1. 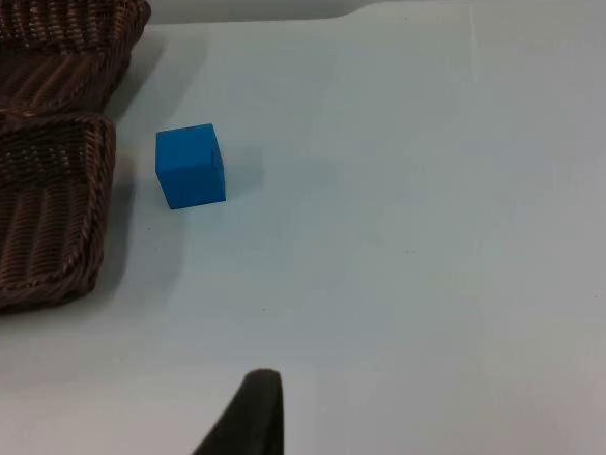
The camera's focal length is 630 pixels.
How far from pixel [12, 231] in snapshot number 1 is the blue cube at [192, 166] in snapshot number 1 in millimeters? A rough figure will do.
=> Straight line: 169 millimeters.
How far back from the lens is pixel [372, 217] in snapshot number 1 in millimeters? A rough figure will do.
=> Pixel [372, 217] in snapshot number 1 sits about 529 millimeters away.
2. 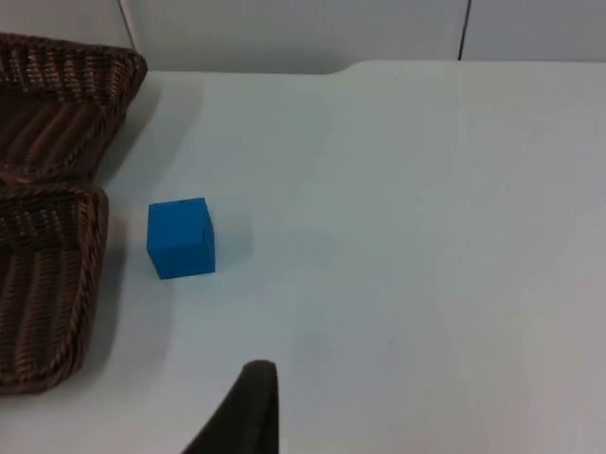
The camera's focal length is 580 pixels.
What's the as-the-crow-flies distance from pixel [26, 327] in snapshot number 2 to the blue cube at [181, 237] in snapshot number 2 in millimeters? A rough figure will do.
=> The distance is about 150 millimeters.
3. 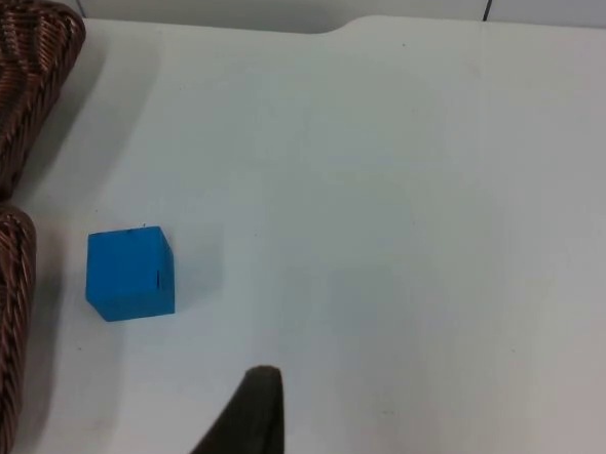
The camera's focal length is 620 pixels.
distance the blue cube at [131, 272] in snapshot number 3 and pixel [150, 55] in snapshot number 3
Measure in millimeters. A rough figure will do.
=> Best guess: 256 millimeters.
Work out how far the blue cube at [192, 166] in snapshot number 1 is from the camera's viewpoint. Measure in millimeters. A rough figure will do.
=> I'd estimate 524 millimeters.
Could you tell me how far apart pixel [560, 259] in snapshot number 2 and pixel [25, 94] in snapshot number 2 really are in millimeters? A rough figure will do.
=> They're about 603 millimeters apart.
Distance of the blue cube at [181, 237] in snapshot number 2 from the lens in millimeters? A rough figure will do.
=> 489 millimeters or so.
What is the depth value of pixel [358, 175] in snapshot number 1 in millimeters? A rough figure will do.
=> Estimated at 565 millimeters.
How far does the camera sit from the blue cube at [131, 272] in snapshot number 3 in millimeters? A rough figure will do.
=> Around 432 millimeters.
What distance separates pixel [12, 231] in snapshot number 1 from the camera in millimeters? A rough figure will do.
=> It's roughly 550 millimeters from the lens.
